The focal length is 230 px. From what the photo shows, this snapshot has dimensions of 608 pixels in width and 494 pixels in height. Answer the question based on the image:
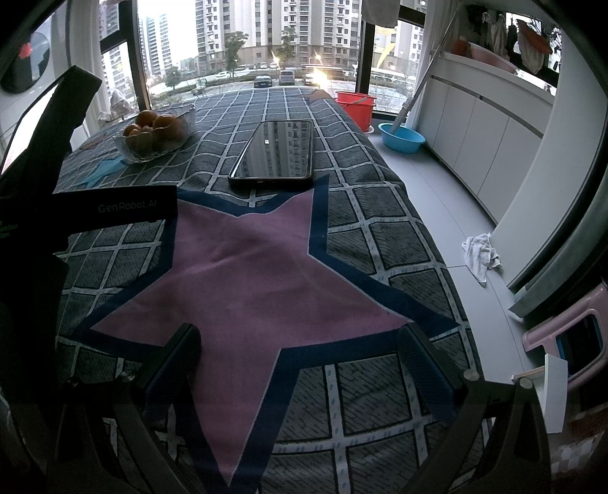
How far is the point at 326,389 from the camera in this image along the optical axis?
3.78 inches

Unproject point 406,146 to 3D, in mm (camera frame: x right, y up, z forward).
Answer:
(764, 801, 1389)

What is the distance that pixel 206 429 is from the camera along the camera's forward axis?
0.082 m

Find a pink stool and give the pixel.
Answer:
(562, 338)

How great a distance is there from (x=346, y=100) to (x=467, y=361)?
5.537 feet

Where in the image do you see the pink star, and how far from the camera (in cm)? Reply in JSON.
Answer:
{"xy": [247, 274], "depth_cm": 13.7}

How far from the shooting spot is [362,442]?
0.251 feet

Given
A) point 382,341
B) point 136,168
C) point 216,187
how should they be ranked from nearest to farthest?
point 382,341
point 216,187
point 136,168

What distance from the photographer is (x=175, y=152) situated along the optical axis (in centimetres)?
26.1

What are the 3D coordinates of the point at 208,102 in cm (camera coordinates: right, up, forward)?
(-22.2, 39.1, 45.1)

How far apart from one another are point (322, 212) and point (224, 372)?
0.127 meters

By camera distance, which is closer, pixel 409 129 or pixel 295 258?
pixel 295 258

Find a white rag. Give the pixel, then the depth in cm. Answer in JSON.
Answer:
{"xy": [480, 255], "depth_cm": 85.2}

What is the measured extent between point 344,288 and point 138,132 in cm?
31.2

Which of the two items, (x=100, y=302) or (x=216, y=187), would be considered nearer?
(x=100, y=302)

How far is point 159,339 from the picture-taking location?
110 millimetres

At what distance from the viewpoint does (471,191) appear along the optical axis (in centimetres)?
109.9

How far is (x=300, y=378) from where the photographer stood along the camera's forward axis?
0.100 m

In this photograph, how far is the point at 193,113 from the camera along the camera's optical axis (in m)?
0.249

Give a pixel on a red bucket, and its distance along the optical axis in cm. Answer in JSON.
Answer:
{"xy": [355, 105], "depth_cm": 129.2}

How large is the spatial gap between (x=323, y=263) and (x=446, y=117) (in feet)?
5.570

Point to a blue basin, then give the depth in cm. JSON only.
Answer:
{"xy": [400, 139], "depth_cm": 135.8}
